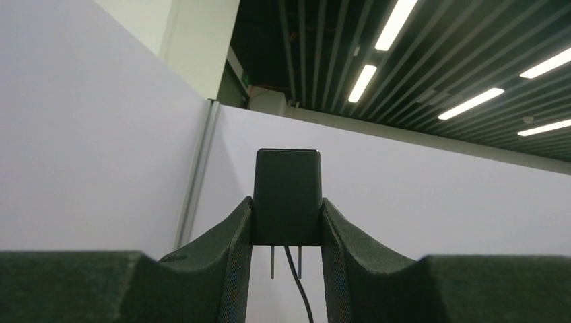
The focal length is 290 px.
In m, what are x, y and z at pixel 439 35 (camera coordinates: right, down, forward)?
(1.466, -1.274, 2.840)

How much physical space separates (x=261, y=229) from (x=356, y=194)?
67.6 centimetres

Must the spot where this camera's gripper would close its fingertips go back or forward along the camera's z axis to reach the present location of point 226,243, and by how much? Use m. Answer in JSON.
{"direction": "back", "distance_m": 0.063}

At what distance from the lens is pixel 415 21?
2811 mm

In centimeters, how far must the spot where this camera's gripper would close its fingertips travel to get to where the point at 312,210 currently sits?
2.7

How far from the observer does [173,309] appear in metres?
0.049

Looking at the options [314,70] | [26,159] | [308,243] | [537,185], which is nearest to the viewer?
[308,243]

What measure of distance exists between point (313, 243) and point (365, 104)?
4.500 metres

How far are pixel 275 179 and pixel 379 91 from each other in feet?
13.601

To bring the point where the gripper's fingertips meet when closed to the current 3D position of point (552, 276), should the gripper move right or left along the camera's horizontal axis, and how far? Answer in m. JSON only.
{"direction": "right", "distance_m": 0.031}

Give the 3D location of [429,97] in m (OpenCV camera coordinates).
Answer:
(1.787, -0.859, 3.729)

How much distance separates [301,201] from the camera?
12.4 cm

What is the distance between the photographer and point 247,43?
12.254ft

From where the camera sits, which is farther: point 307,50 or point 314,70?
point 314,70

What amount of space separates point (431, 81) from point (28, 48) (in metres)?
3.798

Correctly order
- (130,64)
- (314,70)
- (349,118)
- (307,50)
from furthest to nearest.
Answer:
(349,118)
(314,70)
(307,50)
(130,64)

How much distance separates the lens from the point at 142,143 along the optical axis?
1.969 ft

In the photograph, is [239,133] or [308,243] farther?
[239,133]

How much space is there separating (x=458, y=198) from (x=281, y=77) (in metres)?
3.813

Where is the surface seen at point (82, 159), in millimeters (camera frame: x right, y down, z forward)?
(-338, -9, 467)

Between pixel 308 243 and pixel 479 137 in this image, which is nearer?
pixel 308 243

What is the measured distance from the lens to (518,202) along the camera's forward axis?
737 millimetres

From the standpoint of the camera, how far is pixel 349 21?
3.089 m

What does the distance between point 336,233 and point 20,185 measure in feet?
1.544

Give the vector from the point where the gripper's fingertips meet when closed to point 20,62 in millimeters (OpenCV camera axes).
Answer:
(-346, -149, 221)

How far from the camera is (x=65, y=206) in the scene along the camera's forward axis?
0.445m

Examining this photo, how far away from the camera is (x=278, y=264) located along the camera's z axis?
0.755m
